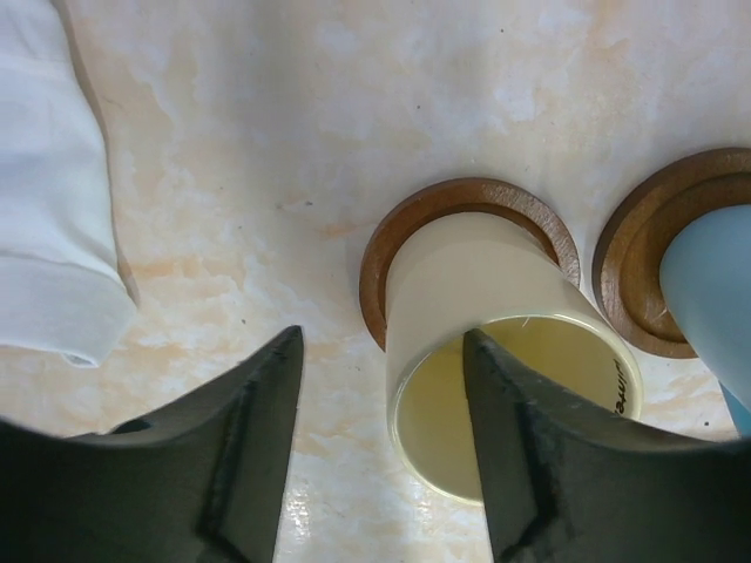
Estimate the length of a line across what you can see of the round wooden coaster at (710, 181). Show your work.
Real size: about 9.7 cm
Opposite edges: (631, 342), (698, 154)
Size in the image = sqrt((698 - 631)^2 + (342 - 154)^2) = 200 px
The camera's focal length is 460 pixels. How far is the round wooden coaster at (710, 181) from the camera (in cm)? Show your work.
Depth = focal length * real size / size in the image = 460 * 9.7 / 200 = 22.3 cm
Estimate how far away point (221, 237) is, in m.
0.230
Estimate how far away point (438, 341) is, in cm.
13.0
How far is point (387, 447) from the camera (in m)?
0.288
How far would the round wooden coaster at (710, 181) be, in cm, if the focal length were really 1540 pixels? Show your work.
Depth = focal length * real size / size in the image = 1540 * 9.7 / 200 = 74.7 cm
